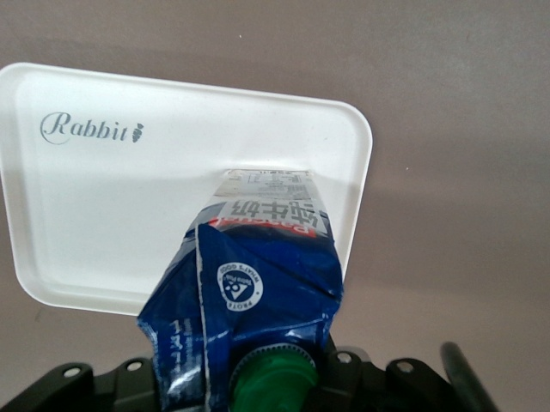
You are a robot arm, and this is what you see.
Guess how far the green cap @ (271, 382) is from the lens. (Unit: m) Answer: About 0.094 m from the camera.
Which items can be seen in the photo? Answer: A white tray, a blue carton with a green cap, and parts of a black gripper are in view.
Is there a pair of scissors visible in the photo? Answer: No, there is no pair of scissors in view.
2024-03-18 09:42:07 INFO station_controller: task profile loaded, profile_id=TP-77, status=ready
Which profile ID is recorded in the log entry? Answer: TP-77
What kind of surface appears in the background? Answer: A plain, brownish-grey surface
